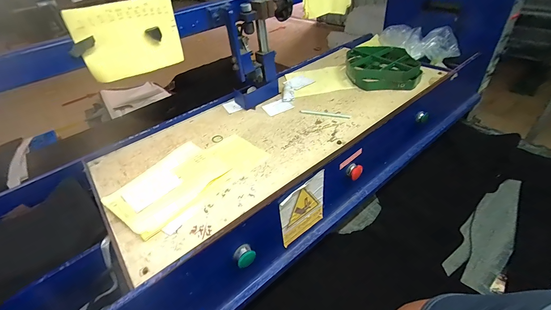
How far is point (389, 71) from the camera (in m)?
0.854
